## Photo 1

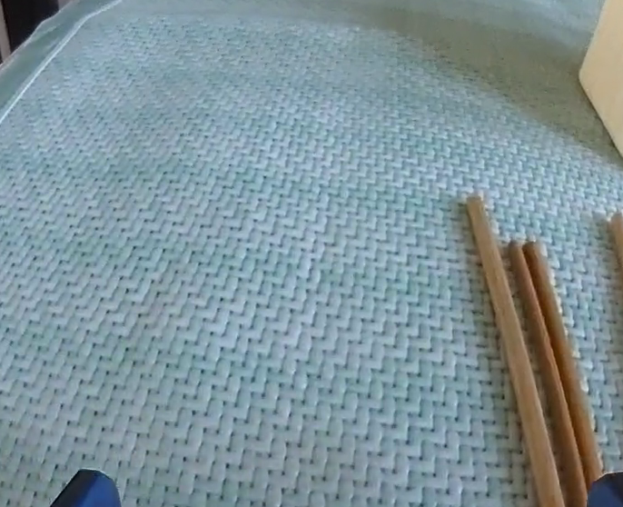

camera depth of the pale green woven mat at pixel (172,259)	19.8 cm.
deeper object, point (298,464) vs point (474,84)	Point (474,84).
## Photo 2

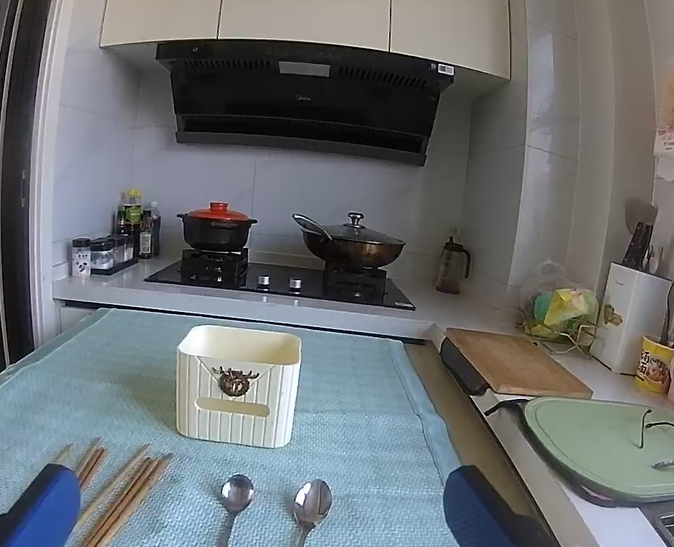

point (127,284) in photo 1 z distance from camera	18.8 cm.
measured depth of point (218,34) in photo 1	33.1 cm.
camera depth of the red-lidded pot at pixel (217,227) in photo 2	127.8 cm.
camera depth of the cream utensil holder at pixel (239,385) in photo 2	53.5 cm.
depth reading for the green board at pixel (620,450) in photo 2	50.8 cm.
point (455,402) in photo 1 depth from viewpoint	16.3 cm.
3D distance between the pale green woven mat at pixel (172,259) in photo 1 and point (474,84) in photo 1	20.6 cm.
